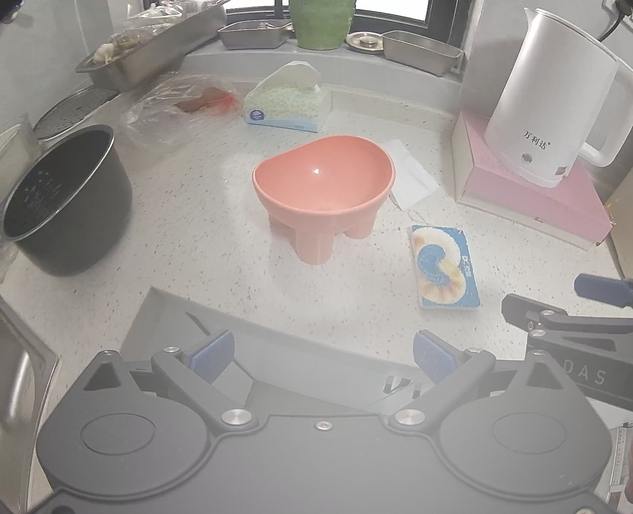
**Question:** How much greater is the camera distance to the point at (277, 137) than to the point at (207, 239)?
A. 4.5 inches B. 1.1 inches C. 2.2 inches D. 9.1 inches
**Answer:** A. 4.5 inches

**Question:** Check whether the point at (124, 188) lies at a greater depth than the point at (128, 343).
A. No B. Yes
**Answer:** B. Yes

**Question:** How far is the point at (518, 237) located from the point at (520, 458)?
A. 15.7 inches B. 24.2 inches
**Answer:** A. 15.7 inches

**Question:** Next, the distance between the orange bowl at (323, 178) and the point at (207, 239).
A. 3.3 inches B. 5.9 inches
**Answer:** B. 5.9 inches

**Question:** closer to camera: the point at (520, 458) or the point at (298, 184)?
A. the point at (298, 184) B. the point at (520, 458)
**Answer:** B. the point at (520, 458)

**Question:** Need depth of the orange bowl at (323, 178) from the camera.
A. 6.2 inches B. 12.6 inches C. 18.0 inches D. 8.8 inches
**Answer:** B. 12.6 inches

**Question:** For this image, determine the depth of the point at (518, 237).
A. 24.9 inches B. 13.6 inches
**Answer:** B. 13.6 inches

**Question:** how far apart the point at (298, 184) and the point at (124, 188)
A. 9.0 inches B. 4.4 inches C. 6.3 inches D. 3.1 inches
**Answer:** A. 9.0 inches

